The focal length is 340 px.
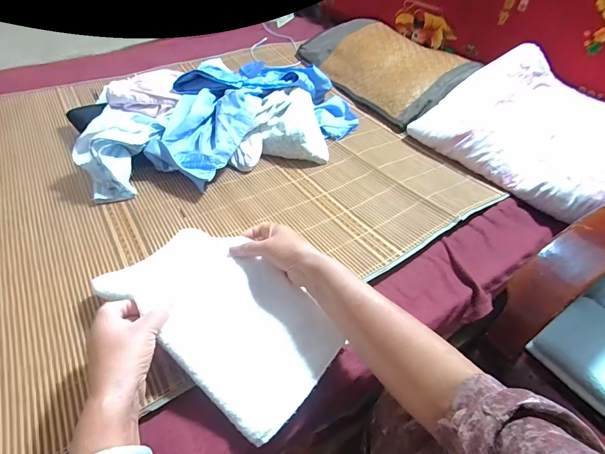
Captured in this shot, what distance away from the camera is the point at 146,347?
0.351 meters

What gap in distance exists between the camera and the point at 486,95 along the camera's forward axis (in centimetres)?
80.8

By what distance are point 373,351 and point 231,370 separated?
17.1cm

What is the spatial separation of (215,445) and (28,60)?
1.361 m

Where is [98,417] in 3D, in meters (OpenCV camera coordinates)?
(-0.175, 0.164, 0.293)

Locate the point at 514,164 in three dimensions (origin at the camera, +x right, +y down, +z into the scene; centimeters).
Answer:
(42.8, -12.7, 68.7)

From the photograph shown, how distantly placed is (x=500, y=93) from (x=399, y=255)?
549 millimetres

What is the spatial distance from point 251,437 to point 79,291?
34.4 cm

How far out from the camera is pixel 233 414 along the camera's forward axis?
38.2 centimetres

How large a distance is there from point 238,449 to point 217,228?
1.181ft

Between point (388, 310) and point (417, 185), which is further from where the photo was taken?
point (417, 185)

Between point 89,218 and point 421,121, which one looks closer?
point 89,218

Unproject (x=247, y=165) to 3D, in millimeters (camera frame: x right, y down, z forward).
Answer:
(-121, -134, 753)

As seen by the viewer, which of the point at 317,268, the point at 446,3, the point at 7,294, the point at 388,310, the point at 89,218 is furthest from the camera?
the point at 446,3

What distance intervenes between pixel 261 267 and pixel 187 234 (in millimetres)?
167

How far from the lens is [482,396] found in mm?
306

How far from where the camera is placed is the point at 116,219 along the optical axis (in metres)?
0.626

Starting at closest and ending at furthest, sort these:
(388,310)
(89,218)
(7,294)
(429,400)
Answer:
(429,400) → (388,310) → (7,294) → (89,218)

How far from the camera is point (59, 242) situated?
58.6cm

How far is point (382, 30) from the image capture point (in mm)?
1166

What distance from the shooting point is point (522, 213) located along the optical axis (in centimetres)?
67.5

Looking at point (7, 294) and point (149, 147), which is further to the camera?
point (149, 147)

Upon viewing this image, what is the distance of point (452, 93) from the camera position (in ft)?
2.852
